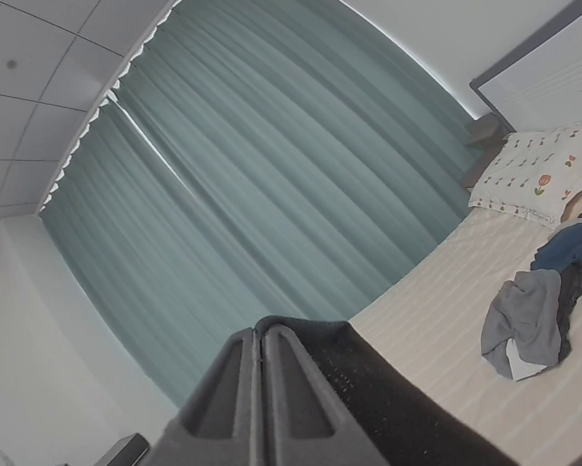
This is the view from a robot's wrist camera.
If I'm looking through this camera, how far away is the spot at [100, 283] in cm?
The spot at [100, 283] sits about 230 centimetres away.
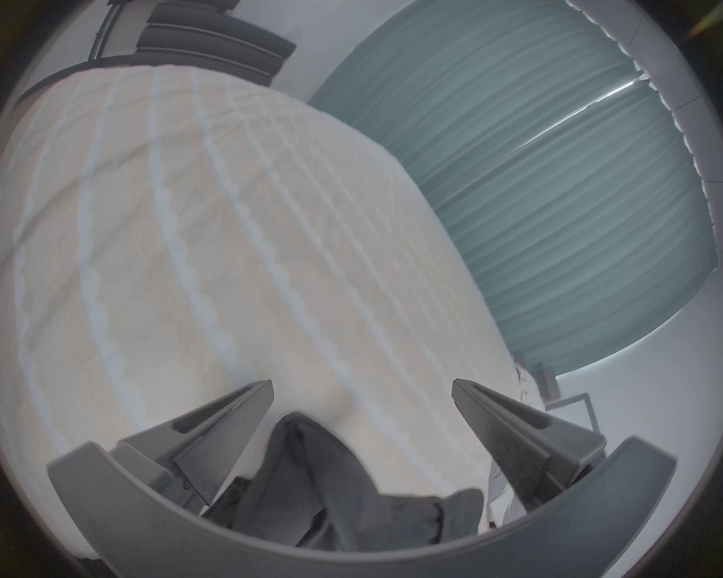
If I'm looking through this camera, how far away is the spot at [462, 440] in cm?
The spot at [462, 440] sits about 27 centimetres away.
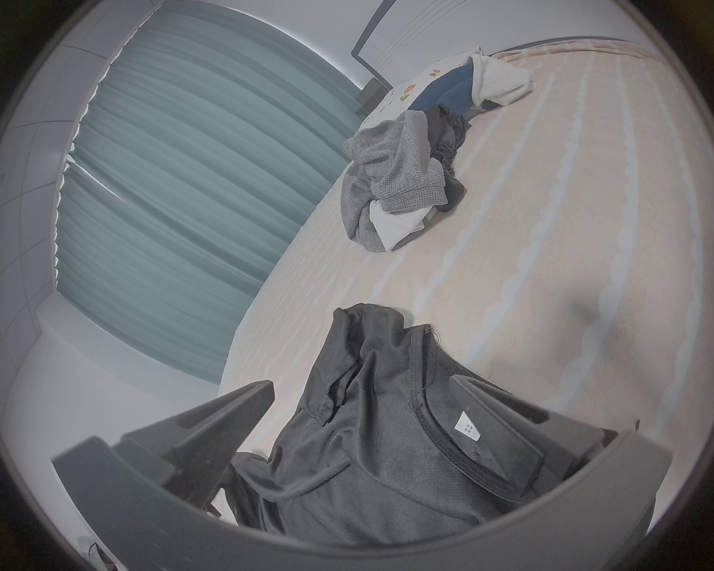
If I'm looking through this camera, how far away is the spot at [292, 123] in cm?
The spot at [292, 123] sits about 105 centimetres away.
